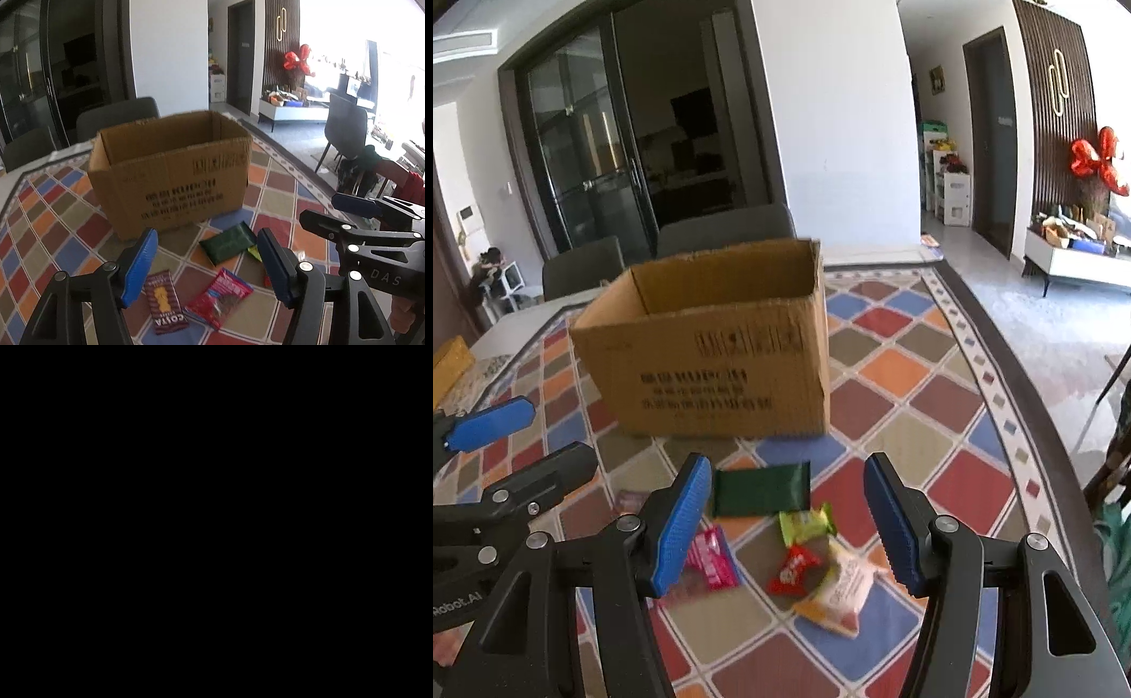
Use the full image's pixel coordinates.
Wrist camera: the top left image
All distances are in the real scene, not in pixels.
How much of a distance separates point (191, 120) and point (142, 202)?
0.620 ft

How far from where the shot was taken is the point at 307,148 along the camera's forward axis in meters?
2.091

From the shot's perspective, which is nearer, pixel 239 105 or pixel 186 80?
pixel 186 80

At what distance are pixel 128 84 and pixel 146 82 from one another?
0.138 metres

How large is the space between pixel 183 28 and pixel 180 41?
4.30 inches

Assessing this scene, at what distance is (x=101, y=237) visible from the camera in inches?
10.78

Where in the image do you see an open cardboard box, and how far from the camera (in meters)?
(170, 174), 0.230 meters

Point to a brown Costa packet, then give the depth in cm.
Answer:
(164, 301), 19.2 cm

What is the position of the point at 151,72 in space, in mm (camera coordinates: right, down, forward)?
(-448, -762, 1180)

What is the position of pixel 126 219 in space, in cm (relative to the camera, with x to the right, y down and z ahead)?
(-12.7, 6.9, 24.3)

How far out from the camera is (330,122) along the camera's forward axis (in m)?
1.206

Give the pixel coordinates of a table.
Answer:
(69,219)

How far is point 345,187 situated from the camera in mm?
534

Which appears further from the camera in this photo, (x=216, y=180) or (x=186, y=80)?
(x=186, y=80)

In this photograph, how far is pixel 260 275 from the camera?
0.233m

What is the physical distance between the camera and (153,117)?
718mm

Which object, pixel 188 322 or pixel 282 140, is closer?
pixel 188 322

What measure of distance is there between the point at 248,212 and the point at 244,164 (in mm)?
110

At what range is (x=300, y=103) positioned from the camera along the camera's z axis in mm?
2273

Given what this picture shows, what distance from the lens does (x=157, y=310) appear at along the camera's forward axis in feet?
0.593

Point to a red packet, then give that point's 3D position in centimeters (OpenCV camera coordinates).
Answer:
(220, 298), at (1.1, 15.9, 19.4)
